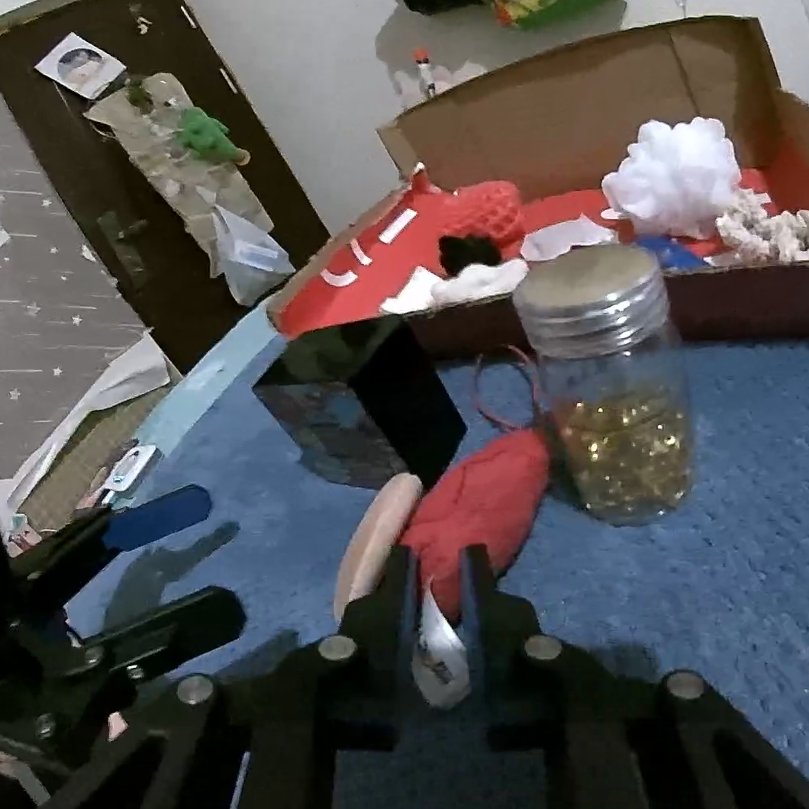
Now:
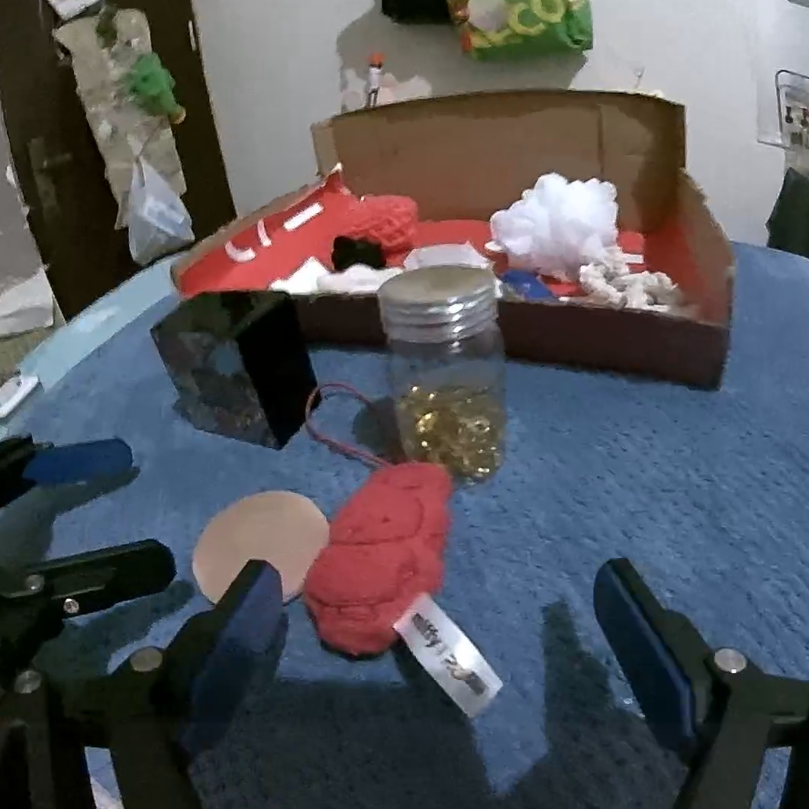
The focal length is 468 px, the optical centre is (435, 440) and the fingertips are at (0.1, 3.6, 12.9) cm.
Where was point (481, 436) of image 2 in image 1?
[671, 456]
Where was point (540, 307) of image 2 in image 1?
[699, 277]
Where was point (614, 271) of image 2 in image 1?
[753, 217]
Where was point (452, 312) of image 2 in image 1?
[616, 313]
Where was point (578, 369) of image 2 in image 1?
[750, 343]
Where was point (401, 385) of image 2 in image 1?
[558, 401]
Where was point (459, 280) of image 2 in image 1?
[612, 271]
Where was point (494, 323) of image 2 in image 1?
[667, 318]
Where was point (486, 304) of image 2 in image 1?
[654, 296]
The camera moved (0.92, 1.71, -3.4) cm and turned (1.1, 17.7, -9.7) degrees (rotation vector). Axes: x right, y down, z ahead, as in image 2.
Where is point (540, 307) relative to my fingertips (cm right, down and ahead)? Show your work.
Match in image 1: (699, 277)
Lens distortion: too large to triangulate
Depth by eye ~ 20.6 cm
Right of the camera ~ 4.9 cm
Down from the camera ~ -6.2 cm
Offset = (right, down, depth) - fingertips = (4.9, -6.2, 20.6) - (0.1, 3.6, 12.9) = (4.8, -9.8, 7.7) cm
Would closing now pinch that exact spot? no
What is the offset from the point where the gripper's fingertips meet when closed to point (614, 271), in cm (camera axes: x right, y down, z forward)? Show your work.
Match in image 1: (753, 217)
Lens distortion: too large to triangulate
Depth by eye ~ 27.3 cm
Right of the camera ~ 11.6 cm
Down from the camera ~ -11.0 cm
Offset = (right, down, depth) - fingertips = (11.6, -11.0, 27.3) - (0.1, 3.6, 12.9) = (11.5, -14.6, 14.4) cm
Would closing now pinch that exact spot? no
